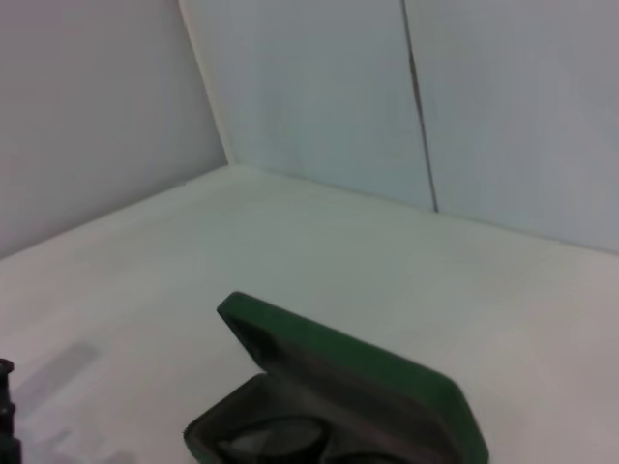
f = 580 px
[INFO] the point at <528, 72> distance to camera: 17.1in
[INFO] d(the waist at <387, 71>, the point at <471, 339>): Not in view
